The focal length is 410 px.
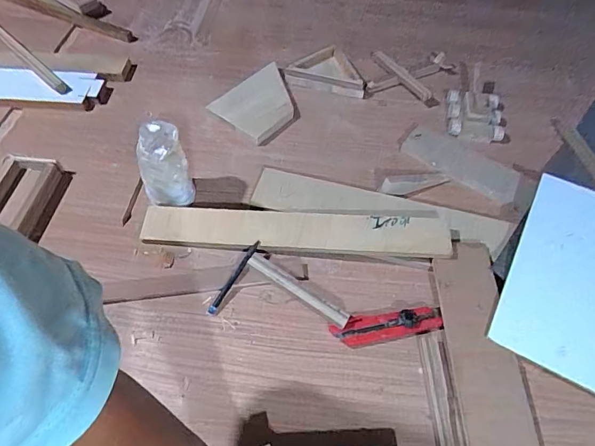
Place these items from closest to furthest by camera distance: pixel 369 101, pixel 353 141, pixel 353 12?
pixel 353 141, pixel 369 101, pixel 353 12

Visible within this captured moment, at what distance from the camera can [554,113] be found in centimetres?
71.9

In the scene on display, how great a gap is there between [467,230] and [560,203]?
0.420ft

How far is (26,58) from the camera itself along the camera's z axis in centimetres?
73.4

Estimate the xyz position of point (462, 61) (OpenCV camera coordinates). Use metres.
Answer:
(0.331, -0.323, 0.827)

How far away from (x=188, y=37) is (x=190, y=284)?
54.7 cm

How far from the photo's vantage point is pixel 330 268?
21.14 inches

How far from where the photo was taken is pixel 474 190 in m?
0.611

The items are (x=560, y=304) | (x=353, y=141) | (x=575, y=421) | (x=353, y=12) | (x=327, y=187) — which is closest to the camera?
(x=575, y=421)

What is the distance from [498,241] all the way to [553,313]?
0.345 ft

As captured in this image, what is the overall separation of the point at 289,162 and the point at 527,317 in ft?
1.247

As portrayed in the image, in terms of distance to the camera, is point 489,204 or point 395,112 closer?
point 489,204

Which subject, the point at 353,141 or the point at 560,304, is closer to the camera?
the point at 560,304

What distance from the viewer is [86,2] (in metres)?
0.814

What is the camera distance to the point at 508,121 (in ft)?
2.287

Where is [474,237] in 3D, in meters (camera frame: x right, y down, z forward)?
(0.233, 0.019, 0.544)

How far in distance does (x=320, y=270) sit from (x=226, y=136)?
0.914 ft

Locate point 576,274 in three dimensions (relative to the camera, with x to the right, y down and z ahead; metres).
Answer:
(0.346, 0.064, 0.511)

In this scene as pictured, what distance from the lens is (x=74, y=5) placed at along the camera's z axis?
80.8 cm

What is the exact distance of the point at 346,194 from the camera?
1.926 ft

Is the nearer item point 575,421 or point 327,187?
point 575,421

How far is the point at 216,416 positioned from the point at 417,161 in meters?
0.448

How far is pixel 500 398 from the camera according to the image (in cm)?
43.7
